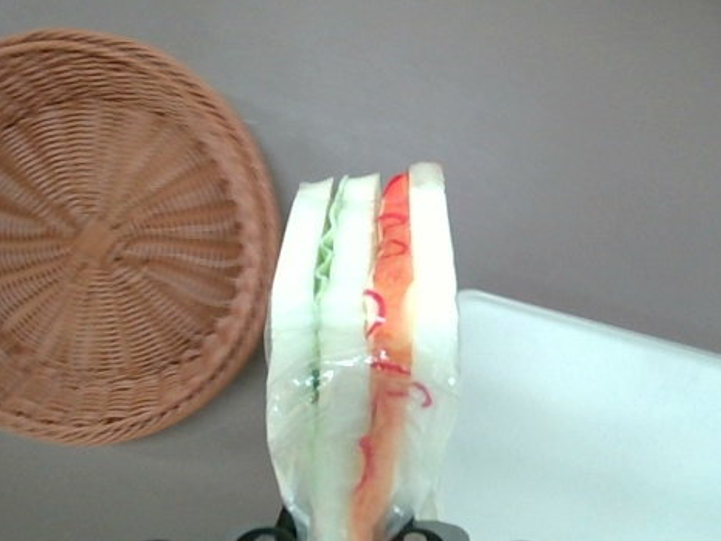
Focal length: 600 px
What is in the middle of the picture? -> It's a sandwich in clear plastic wrap.
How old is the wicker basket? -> I can't tell the basket's age from this photo.
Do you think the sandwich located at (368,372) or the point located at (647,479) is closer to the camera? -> sandwich
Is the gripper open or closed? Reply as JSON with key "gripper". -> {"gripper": "closed on an object"}
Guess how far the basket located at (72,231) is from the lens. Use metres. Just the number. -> 0.480
